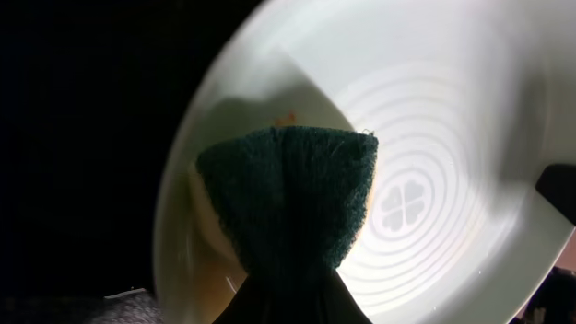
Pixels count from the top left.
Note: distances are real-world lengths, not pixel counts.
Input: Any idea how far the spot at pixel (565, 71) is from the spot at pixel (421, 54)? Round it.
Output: Estimated: 7 cm.
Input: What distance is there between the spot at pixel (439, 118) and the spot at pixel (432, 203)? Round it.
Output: ~4 cm
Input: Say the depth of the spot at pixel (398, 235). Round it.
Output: It's about 13 cm away.
